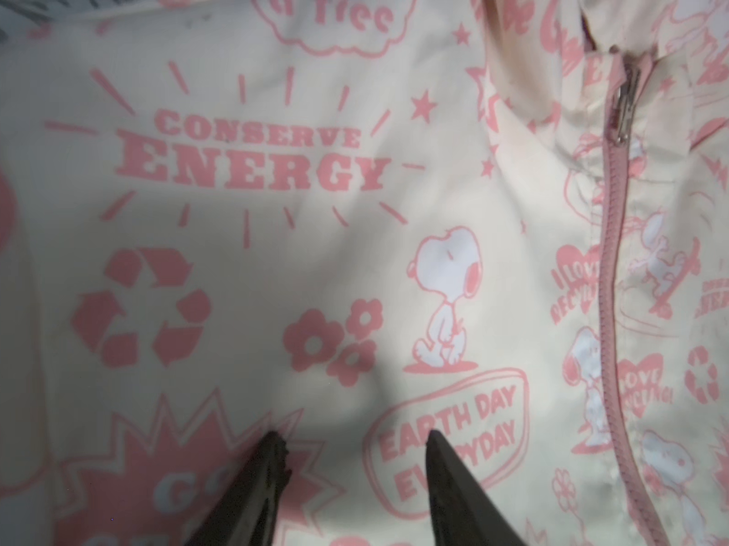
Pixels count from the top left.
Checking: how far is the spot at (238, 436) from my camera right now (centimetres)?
9.0 cm
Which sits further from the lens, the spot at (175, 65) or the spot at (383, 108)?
the spot at (383, 108)
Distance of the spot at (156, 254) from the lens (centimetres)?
8.3 cm
